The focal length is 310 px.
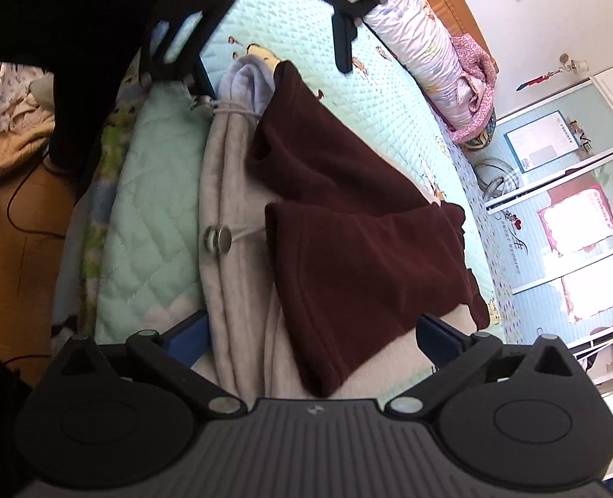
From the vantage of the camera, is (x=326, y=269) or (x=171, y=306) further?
(x=326, y=269)

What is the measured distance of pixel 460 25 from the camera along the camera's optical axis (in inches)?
47.85

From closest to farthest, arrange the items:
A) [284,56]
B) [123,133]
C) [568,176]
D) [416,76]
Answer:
[123,133] < [284,56] < [416,76] < [568,176]

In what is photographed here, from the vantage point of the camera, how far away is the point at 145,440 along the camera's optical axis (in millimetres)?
43

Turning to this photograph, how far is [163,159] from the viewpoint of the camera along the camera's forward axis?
0.470 ft

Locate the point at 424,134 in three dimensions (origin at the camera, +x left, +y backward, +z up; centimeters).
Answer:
(-31.8, -75.5, 31.0)

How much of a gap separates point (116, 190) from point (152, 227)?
0.99 inches

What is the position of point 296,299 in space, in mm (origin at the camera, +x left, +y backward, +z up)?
(5, -150, -25)

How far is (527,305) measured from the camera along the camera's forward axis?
1.856 m

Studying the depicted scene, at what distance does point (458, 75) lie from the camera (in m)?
1.069

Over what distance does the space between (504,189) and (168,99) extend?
258.5cm

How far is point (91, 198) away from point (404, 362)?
0.804 feet

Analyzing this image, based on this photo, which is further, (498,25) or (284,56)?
(498,25)

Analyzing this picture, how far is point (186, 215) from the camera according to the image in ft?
0.476

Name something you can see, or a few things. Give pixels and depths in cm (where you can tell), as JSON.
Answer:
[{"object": "rolled floral quilt", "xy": [433, 67], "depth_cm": 100.9}, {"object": "maroon sleeves", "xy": [358, 262]}, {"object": "round toggle", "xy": [218, 237], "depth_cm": 14.2}]

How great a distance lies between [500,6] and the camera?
1.152 meters

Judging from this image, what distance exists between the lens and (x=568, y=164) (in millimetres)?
1705

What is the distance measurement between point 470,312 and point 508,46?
2.111 metres
